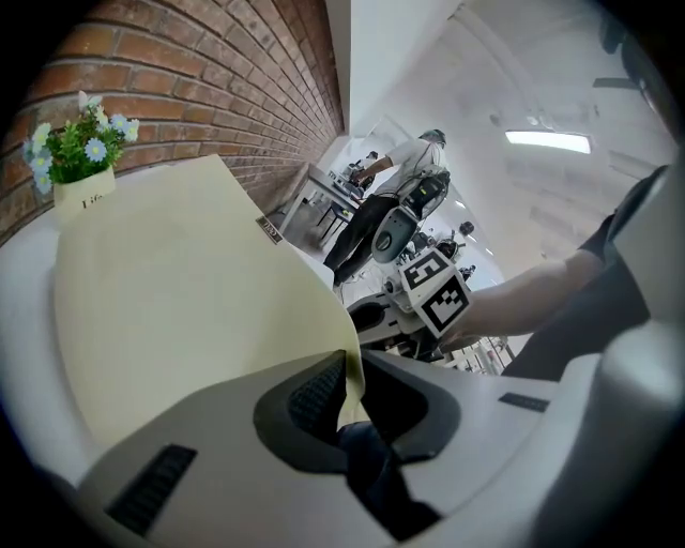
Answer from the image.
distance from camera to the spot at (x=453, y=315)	0.164 meters
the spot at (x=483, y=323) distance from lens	0.181 meters
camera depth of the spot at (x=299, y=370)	0.073 meters
